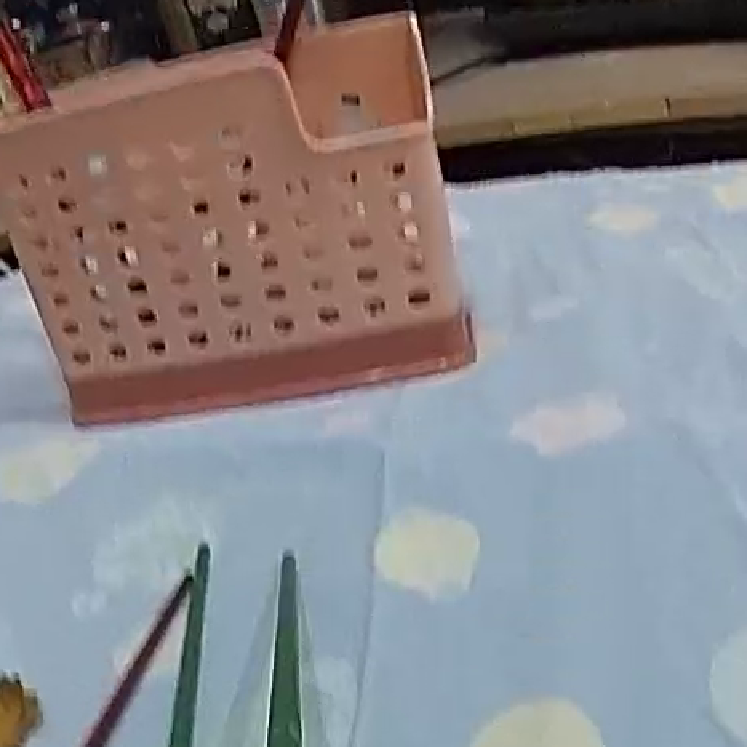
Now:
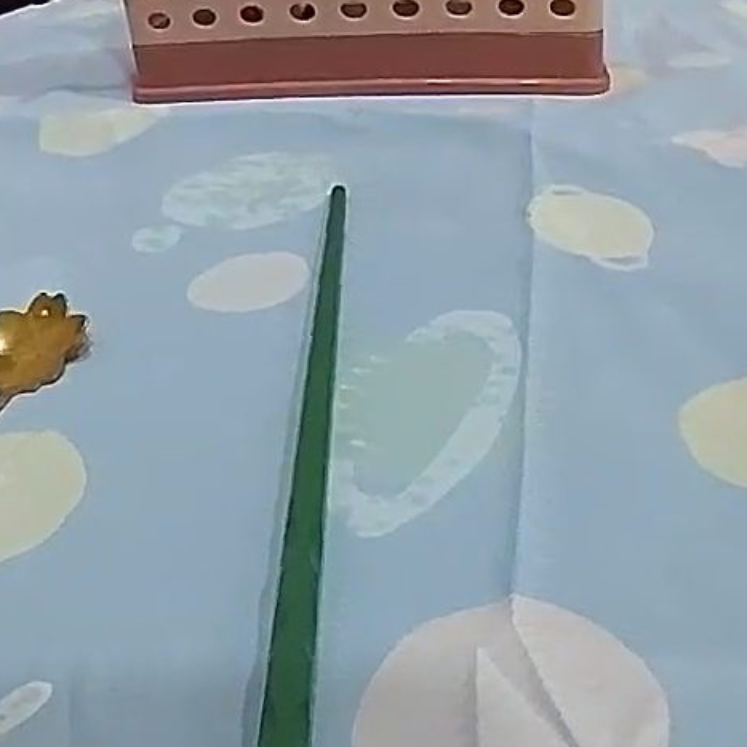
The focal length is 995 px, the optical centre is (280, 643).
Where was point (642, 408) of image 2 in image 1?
[441, 746]
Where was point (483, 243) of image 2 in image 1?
[337, 589]
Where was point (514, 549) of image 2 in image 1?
out of view
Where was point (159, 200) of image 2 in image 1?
[90, 557]
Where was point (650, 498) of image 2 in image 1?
out of view
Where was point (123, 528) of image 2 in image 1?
out of view
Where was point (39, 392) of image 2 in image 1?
out of view
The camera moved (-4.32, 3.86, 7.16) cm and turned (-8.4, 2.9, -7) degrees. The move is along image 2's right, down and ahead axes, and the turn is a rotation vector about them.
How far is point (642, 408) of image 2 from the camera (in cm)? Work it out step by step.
Same point in image 1: (441, 746)
Lens distortion: too large to triangulate
Depth ~ 17.9 cm
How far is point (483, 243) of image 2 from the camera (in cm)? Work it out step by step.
Same point in image 1: (337, 589)
Lens distortion: too large to triangulate
Depth ~ 22.6 cm
